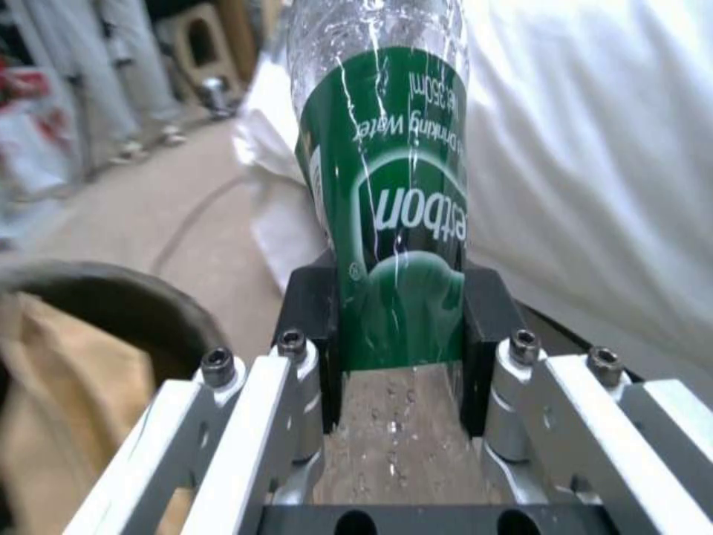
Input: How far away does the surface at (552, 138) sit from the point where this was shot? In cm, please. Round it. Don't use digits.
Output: Thirty-five centimetres.
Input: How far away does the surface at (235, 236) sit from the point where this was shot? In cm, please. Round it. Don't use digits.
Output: One hundred thirty-one centimetres.
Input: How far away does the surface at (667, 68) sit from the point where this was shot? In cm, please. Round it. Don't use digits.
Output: Twenty-seven centimetres.
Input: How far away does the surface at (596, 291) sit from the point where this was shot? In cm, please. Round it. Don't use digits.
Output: Thirty-seven centimetres.
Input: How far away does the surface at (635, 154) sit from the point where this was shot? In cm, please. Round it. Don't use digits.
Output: Thirty centimetres.
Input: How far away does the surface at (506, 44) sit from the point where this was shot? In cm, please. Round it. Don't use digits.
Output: Thirty-seven centimetres.
